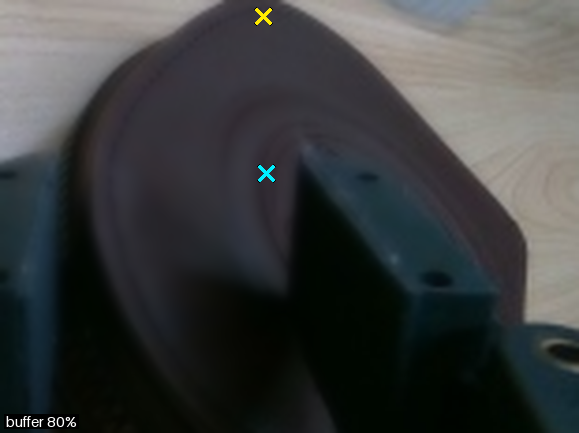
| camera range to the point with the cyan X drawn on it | 0.123 m |
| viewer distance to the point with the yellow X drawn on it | 0.164 m |
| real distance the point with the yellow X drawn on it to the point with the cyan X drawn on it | 0.053 m |
